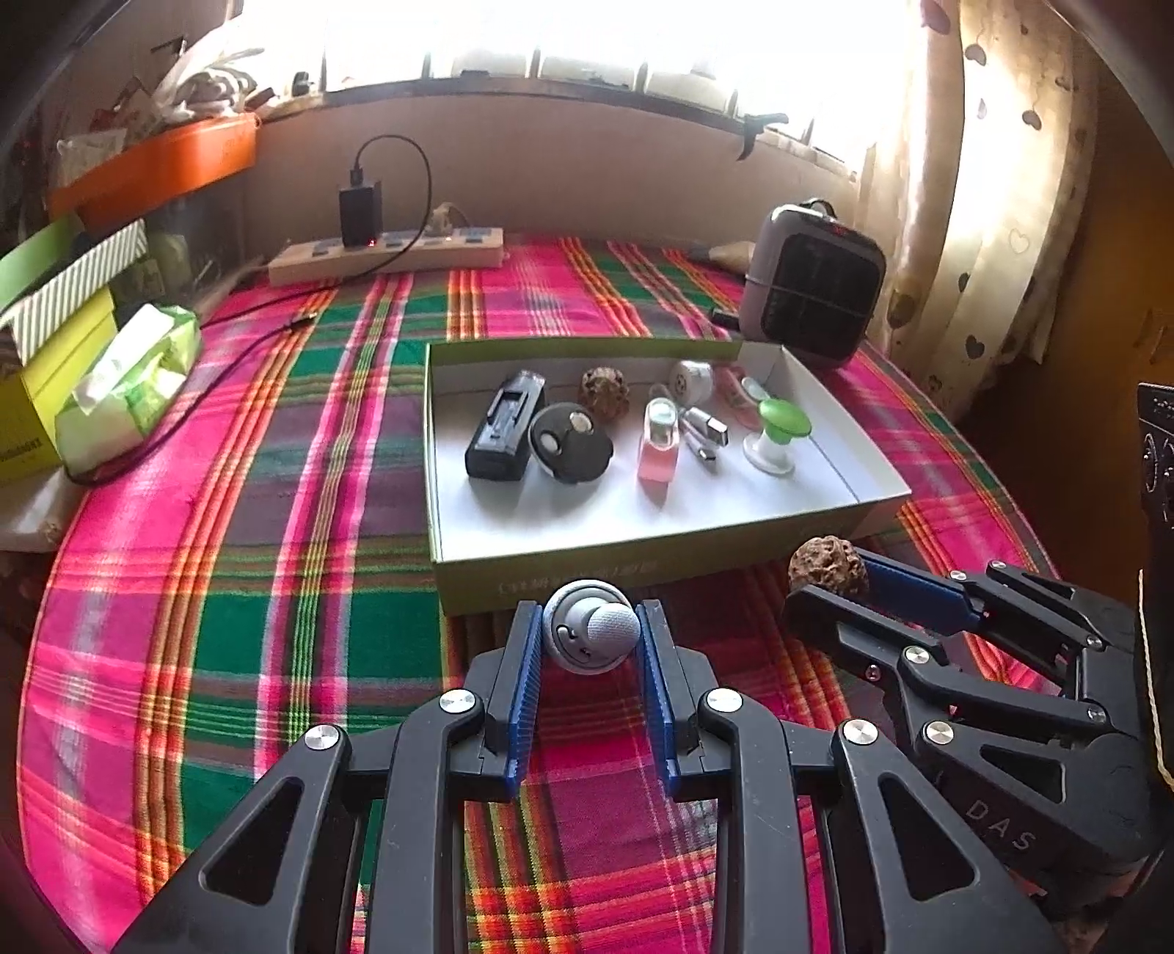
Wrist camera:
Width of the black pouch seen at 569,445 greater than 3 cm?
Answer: yes
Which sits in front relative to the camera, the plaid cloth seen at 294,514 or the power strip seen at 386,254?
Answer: The plaid cloth is closer to the camera.
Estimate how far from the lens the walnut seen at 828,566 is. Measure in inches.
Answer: Approximately 5.1 in.
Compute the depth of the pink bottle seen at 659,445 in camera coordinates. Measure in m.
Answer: It's about 0.221 m away.
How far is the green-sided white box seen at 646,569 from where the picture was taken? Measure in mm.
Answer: 171 mm, roughly.
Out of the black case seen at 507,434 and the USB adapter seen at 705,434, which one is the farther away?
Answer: That would be the USB adapter.
